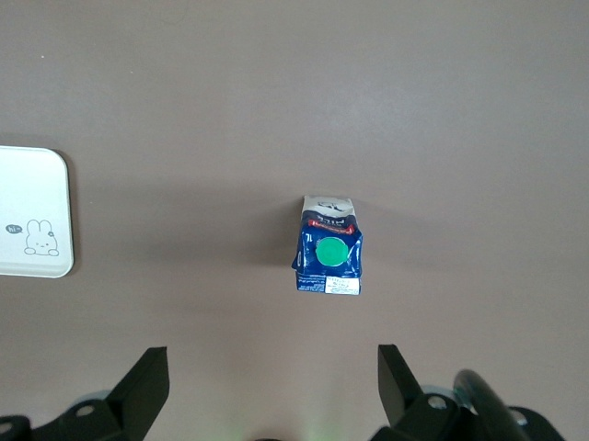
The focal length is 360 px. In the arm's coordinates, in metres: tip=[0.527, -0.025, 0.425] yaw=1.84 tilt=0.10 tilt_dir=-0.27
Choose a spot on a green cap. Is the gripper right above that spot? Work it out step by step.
Green cap: pixel (332, 252)
Spot straight below the gripper: (300, 206)
Gap right in the image ≈ 0.041 m
Gap up in the image ≈ -0.017 m
Image right, in the arm's axes = (cos(yaw), sin(yaw)) = (cos(1.84), sin(1.84)) = (-0.266, 0.964)
Image up, in the arm's axes = (-sin(yaw), cos(yaw)) = (-0.964, -0.266)
Move = gap right × image right + gap up × image up = 0.041 × (-0.266, 0.964) + (-0.017) × (-0.964, -0.266) = (0.005, 0.044) m
New position = tip + move = (0.527, -0.025) + (0.005, 0.044) = (0.532, 0.019) m
Length of the move = √(0.005² + 0.044²) = 0.044 m
Lined up (within 0.02 m)? 0.044 ≥ 0.02, so no
